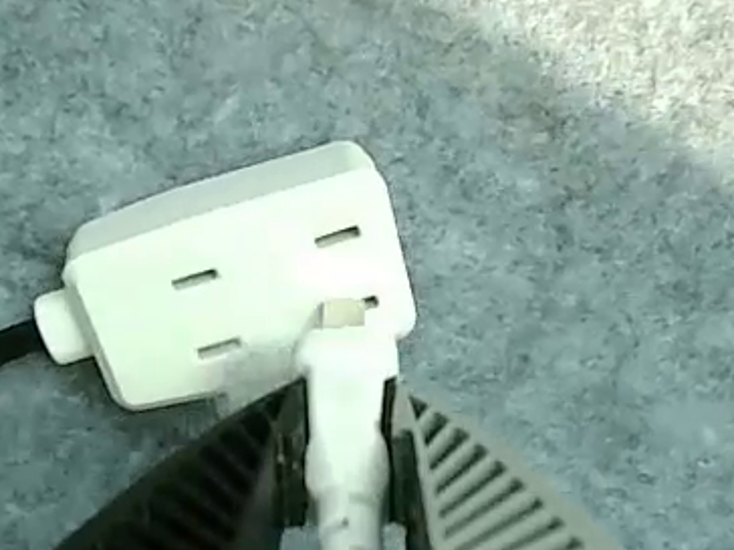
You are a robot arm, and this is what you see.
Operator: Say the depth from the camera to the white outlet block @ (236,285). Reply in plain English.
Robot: From where the picture was taken, the white outlet block @ (236,285) is about 136 millimetres away.
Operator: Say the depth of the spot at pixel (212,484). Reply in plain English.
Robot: From where the picture was taken, the spot at pixel (212,484) is about 108 millimetres away.
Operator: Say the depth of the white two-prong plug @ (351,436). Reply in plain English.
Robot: From where the picture was taken, the white two-prong plug @ (351,436) is about 124 millimetres away.
